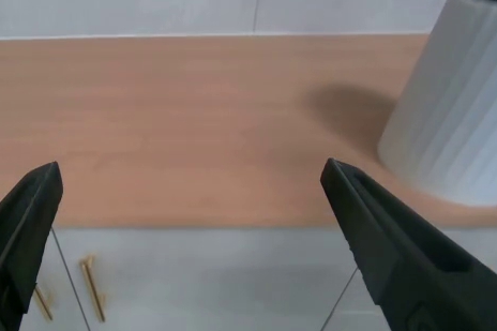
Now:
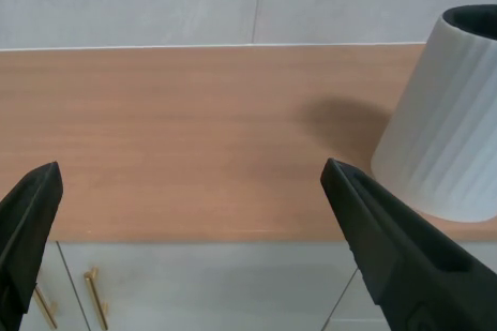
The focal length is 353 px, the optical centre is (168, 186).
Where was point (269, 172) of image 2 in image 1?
[272, 158]
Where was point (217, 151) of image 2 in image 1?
[219, 137]
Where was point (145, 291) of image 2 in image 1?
[143, 281]
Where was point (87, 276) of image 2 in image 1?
[83, 264]
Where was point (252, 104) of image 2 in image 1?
[254, 91]
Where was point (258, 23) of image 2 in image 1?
[260, 11]
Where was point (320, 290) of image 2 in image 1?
[325, 281]
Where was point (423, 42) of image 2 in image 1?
[429, 28]
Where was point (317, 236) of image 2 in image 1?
[323, 221]
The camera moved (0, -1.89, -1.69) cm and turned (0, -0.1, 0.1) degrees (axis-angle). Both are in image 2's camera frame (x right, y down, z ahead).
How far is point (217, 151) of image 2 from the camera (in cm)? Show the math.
In image 1: (219, 137)
Lens distortion: small
With the camera's turn undone = (219, 137) rotated by (0, 0.1, -0.1) degrees = (220, 137)
Parallax in y = 137 - 151 = -14 px
Pixels from centre = 137 - 186 = -49 px
Depth = (focal length * move down - pixels from centre * move ahead) / parallax = (353 * (-1.89) - (-49) * (-1.69)) / (-14) = (-667.17 - 82.81) / (-14) = -749.98 / (-14) = 53.6 cm
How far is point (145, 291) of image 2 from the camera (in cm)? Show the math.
In image 1: (143, 281)
Lens distortion: small
With the camera's turn undone = (143, 281) rotated by (0, 0.1, -0.1) degrees = (144, 281)
Parallax in y = 281 - 291 = -10 px
Pixels from centre = 281 - 186 = 95 px
Depth = (focal length * move down - pixels from centre * move ahead) / parallax = (353 * (-1.89) - 95 * (-1.69)) / (-10) = (-667.17 - (-160.55)) / (-10) = -506.62 / (-10) = 50.7 cm
